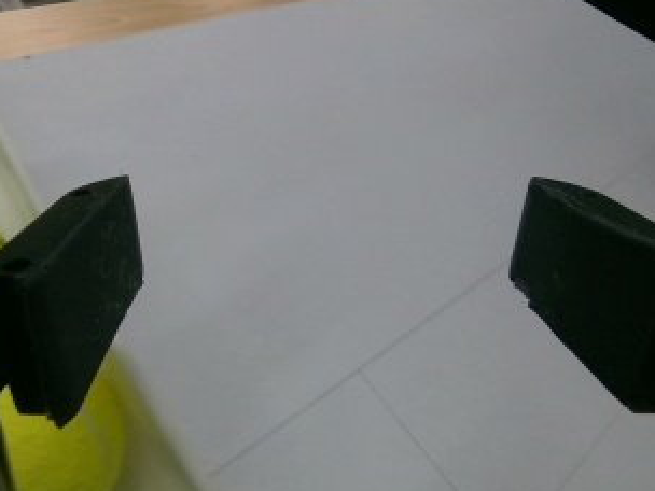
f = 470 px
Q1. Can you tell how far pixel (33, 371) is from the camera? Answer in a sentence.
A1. Pixel (33, 371) lies at roughly 6.7 centimetres from the camera.

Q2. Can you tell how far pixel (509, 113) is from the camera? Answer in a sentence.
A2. Pixel (509, 113) lies at roughly 39.1 centimetres from the camera.

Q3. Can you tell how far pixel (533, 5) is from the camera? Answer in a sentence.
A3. Pixel (533, 5) lies at roughly 54.7 centimetres from the camera.

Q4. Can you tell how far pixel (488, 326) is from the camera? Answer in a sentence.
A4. Pixel (488, 326) lies at roughly 25.6 centimetres from the camera.

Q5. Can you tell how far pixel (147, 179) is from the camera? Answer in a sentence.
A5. Pixel (147, 179) lies at roughly 26.7 centimetres from the camera.

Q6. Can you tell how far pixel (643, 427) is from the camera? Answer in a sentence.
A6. Pixel (643, 427) lies at roughly 24.1 centimetres from the camera.

